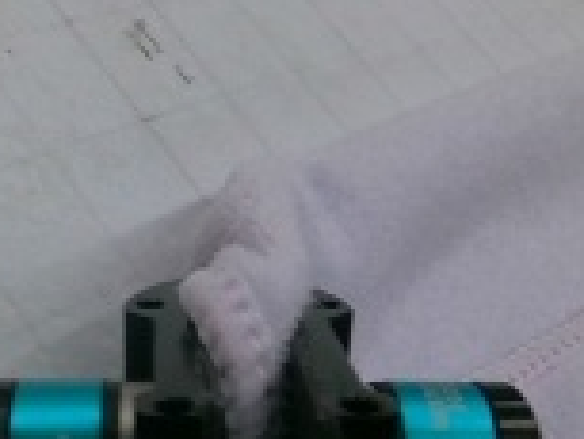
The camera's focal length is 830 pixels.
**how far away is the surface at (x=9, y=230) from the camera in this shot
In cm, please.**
It's about 11.3 centimeters away.

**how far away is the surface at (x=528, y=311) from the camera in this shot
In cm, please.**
It's about 16.0 centimeters away.

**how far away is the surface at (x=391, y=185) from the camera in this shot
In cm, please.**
It's about 15.4 centimeters away.

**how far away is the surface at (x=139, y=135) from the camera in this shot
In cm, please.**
It's about 13.7 centimeters away.

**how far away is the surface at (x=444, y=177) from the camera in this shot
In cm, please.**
It's about 16.8 centimeters away.

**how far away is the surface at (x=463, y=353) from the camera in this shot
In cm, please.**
It's about 13.9 centimeters away.

